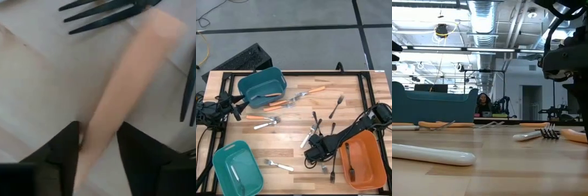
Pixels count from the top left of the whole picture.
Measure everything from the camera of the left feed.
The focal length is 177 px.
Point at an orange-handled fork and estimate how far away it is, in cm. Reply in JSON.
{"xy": [134, 70], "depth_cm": 8.7}
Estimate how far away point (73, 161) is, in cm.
8.2
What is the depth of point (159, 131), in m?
0.098
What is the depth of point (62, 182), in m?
0.063
